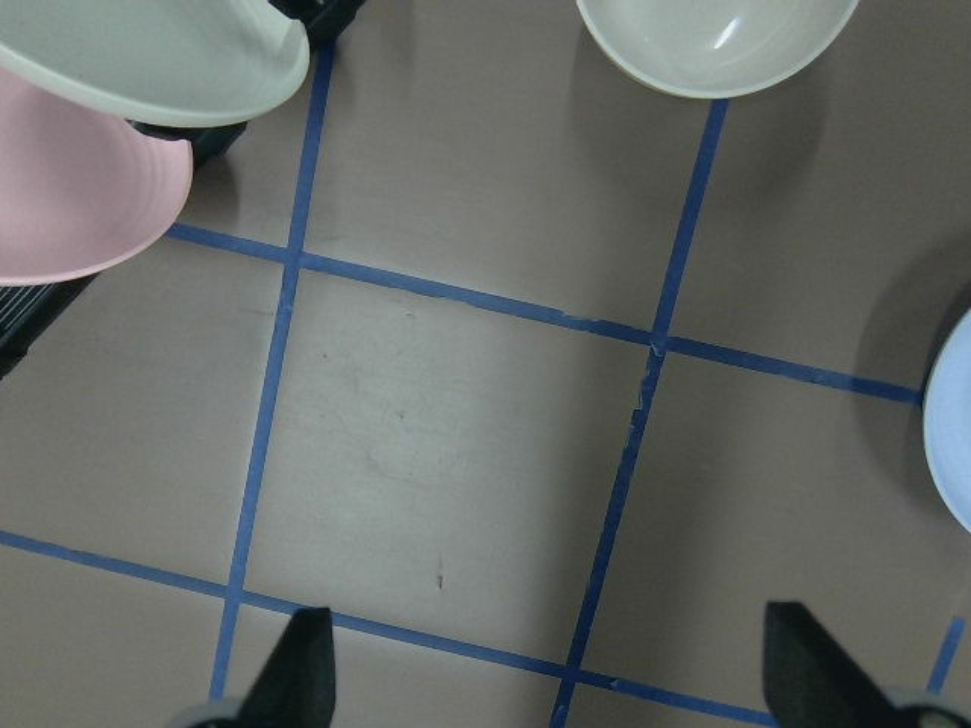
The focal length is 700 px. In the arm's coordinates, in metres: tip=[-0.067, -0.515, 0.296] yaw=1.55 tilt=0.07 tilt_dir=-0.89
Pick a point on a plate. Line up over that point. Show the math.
Plate: pixel (93, 190)
Spot straight below the gripper: (534, 384)
Error right in the picture ~ -0.264 m
Error up in the picture ~ 0.124 m
Picture right, in the arm's axes = (cos(yaw), sin(yaw)) = (cos(1.55), sin(1.55)) = (0.021, 1.000)
Picture up, in the arm's axes = (-sin(yaw), cos(yaw)) = (-1.000, 0.021)
Move = error right * picture right + error up * picture up = -0.264 * (0.021, 1.000) + 0.124 * (-1.000, 0.021) = (-0.130, -0.261) m
New position = tip + move = (-0.067, -0.515) + (-0.130, -0.261) = (-0.197, -0.776) m
Distance to move = sqrt((-0.130)**2 + (-0.261)**2) = 0.292 m
Already lined up (within 0.02 m)? 0.292 >= 0.02, so no
